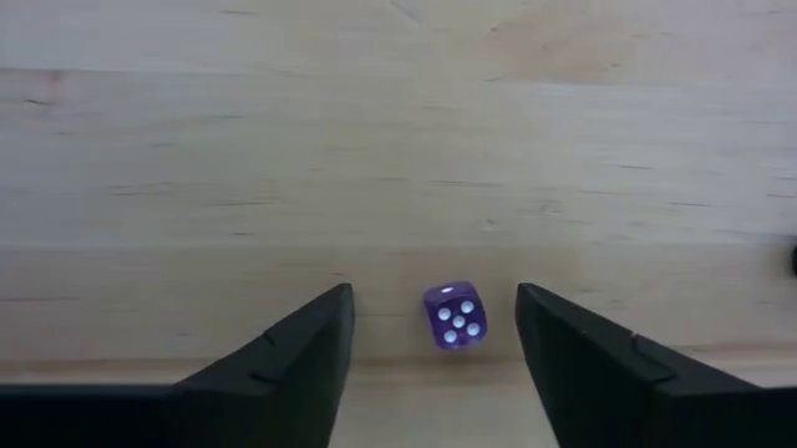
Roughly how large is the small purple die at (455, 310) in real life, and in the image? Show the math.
Actual size ≈ 1.7 cm
Edge pixels: (447, 284), (466, 345)
Size in the image = sqrt((466 - 447)^2 + (345 - 284)^2) = 64 px
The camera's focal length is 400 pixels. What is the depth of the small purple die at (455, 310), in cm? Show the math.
Depth = focal length * actual size / size in the image = 400 * 1.7 / 64 = 10.6 cm
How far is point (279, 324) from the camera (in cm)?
8.0
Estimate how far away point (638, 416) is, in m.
0.061
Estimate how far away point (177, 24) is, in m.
0.101
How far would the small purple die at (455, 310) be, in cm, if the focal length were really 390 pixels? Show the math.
Depth = focal length * actual size / size in the image = 390 * 1.7 / 64 = 10.4 cm
